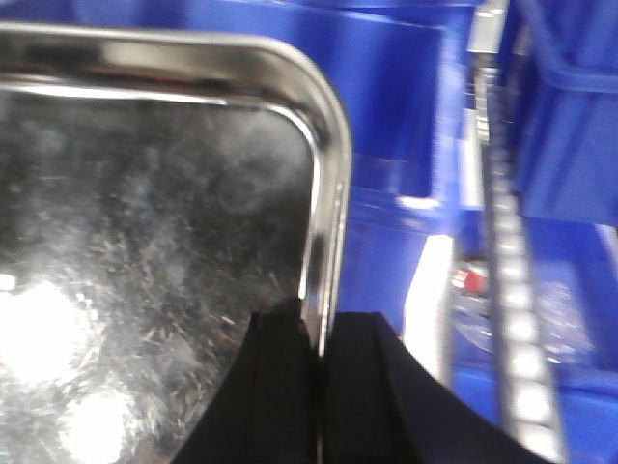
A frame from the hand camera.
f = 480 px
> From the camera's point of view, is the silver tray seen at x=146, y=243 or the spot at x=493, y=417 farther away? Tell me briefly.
The spot at x=493, y=417 is the more distant one.
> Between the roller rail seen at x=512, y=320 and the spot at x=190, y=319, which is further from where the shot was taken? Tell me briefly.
The roller rail seen at x=512, y=320 is farther.
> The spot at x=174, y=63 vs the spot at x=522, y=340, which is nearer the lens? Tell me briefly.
The closer one is the spot at x=174, y=63.
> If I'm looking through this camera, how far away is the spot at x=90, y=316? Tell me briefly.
Close to 16.6 centimetres.
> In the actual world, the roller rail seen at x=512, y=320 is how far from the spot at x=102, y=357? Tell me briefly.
approx 36.9 centimetres
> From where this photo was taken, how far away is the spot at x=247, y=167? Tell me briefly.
16.5 centimetres.
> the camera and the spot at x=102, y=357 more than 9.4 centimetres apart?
Yep.
